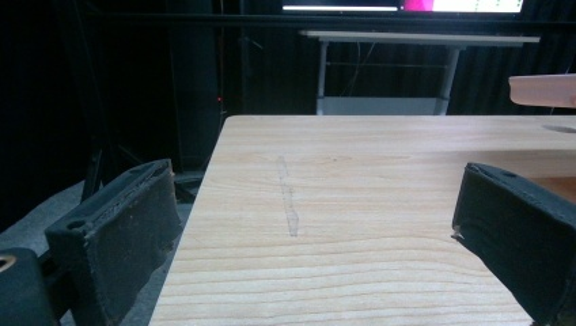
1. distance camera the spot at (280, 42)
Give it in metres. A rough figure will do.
1.16 metres
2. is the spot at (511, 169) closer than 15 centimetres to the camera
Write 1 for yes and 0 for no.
0
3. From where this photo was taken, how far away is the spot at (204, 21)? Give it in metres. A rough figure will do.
0.77 metres
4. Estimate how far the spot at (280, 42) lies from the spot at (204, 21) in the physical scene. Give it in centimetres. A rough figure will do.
45 centimetres
